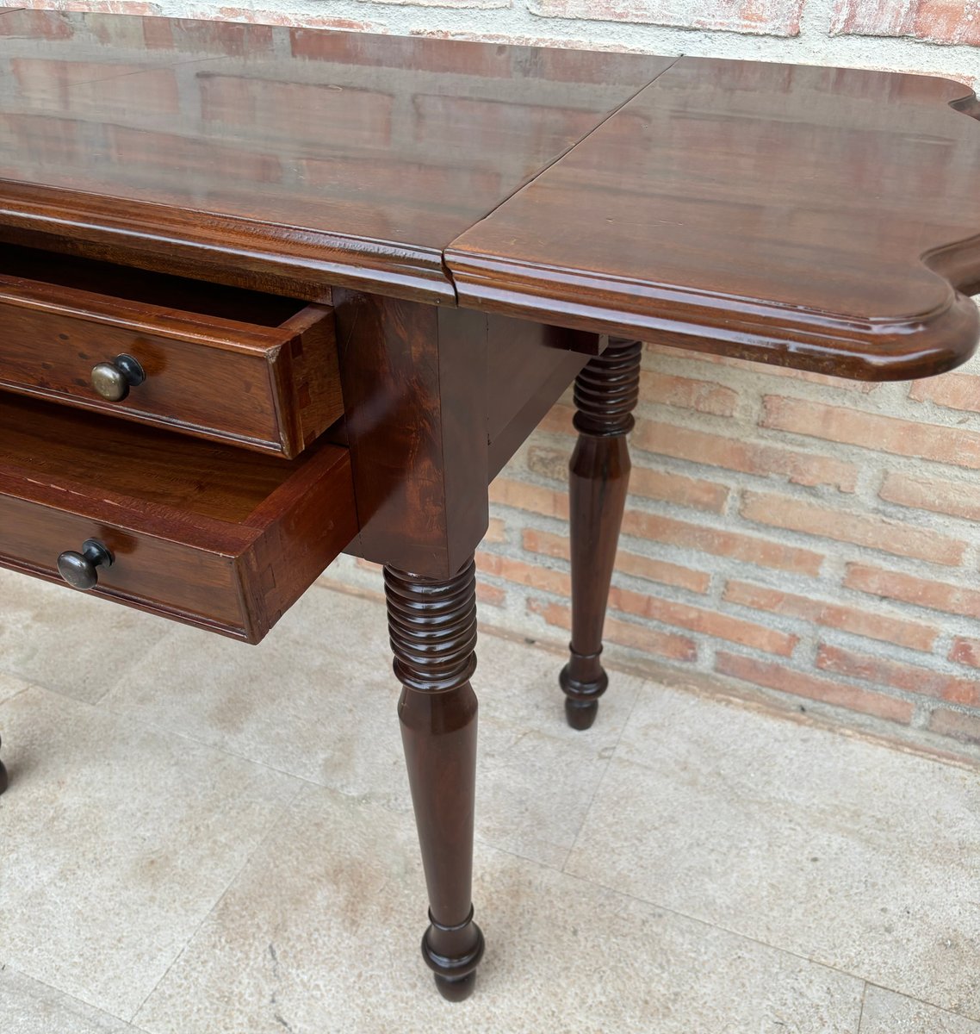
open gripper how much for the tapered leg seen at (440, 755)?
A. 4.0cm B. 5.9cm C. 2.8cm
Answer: B.
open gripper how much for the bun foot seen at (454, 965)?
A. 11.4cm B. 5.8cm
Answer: B.
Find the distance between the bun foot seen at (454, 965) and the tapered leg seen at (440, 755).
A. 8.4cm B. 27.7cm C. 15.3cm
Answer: B.
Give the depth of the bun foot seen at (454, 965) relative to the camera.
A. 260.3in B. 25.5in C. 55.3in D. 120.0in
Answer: C.
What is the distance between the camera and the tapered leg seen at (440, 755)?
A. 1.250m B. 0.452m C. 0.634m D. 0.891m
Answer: A.
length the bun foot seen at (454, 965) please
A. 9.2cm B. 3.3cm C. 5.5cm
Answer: A.
